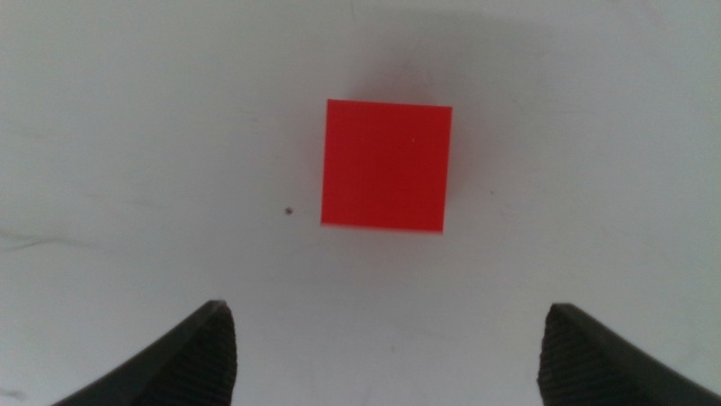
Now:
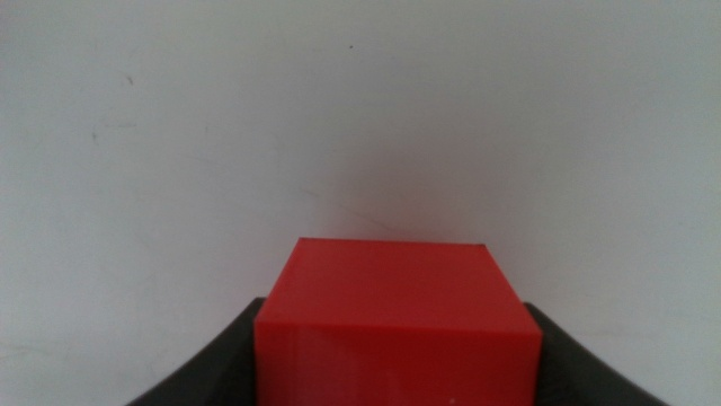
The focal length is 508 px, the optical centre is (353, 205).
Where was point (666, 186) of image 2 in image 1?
[195, 133]
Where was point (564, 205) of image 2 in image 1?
[139, 137]
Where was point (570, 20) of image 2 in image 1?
[146, 34]
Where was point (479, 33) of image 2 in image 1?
[97, 34]
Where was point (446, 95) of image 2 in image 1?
[77, 65]
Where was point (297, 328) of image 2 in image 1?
moved
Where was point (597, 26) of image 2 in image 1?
[160, 39]
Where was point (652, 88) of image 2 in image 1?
[189, 77]
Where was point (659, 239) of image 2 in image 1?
[191, 164]
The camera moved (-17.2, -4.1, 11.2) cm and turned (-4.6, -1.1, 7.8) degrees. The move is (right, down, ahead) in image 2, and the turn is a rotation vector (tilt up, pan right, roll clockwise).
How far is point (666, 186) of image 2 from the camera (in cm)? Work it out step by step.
Same point in image 1: (195, 133)
Lens distortion: small
Corrected for the turn = (195, 133) rotated by (4.6, 1.1, -7.8) degrees = (193, 113)
Disparity in x = 193 − 666 = -473 px
Pixels from centre = 193 − 353 = -160 px
Depth = (focal length × move right − pixels from centre × move ahead) ÷ disparity = (508 × (-17.2) − (-160) × 11.2) ÷ (-473) = (-8737.6 − (-1792)) ÷ (-473) = -6945.6 ÷ (-473) = 14.7 cm
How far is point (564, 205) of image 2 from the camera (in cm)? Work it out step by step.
Same point in image 1: (139, 137)
Lens distortion: small
Corrected for the turn = (139, 137) rotated by (4.6, 1.1, -7.8) degrees = (138, 125)
Disparity in x = 138 − 564 = -426 px
Pixels from centre = 138 − 353 = -215 px
Depth = (focal length × move right − pixels from centre × move ahead) ÷ disparity = (508 × (-17.2) − (-215) × 11.2) ÷ (-426) = (-8737.6 − (-2408)) ÷ (-426) = -6329.6 ÷ (-426) = 14.9 cm
